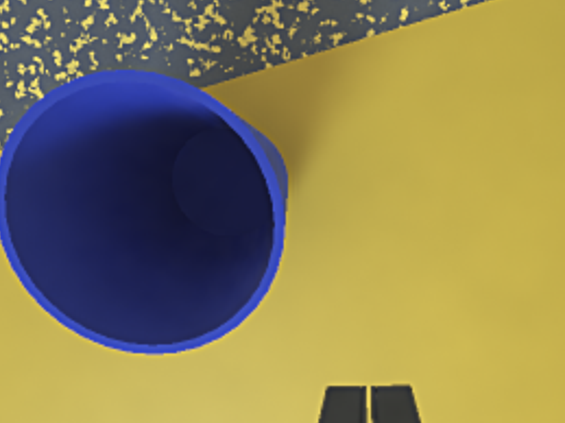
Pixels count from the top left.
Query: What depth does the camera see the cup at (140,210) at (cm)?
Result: The cup at (140,210) sits about 23 cm away.
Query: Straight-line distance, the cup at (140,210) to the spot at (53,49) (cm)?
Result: Just about 9 cm.
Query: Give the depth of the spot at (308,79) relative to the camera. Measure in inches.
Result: 10 in from the camera.
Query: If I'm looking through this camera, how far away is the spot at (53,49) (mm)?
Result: Roughly 265 mm.
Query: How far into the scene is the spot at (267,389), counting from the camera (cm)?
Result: About 28 cm.
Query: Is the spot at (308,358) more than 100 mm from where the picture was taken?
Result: Yes.
